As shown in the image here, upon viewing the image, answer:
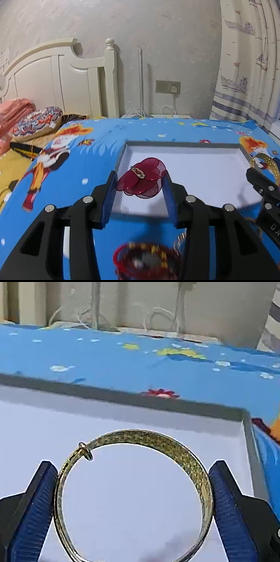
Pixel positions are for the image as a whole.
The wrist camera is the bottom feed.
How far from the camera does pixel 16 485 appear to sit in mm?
226

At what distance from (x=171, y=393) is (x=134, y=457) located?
118 millimetres

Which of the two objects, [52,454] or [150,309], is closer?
[52,454]

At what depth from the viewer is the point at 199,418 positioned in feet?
0.940

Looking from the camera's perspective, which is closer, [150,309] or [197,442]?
[197,442]

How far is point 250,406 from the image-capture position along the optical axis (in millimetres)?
347

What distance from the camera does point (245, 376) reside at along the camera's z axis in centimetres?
40.5

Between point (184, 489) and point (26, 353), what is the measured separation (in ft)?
0.904

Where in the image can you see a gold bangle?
(200,473)

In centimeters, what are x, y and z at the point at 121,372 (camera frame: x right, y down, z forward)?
(-2.1, -5.8, 38.5)

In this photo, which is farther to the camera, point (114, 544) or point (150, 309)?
point (150, 309)

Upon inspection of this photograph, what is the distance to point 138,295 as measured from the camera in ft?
2.950

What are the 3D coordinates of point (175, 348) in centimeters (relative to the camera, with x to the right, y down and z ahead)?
(5.0, -10.3, 45.3)

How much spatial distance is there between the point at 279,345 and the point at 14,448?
1.885 feet

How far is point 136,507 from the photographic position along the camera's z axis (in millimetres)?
222

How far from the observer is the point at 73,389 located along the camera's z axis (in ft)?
0.955

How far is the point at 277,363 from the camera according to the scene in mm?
454

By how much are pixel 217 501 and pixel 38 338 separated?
0.399 meters
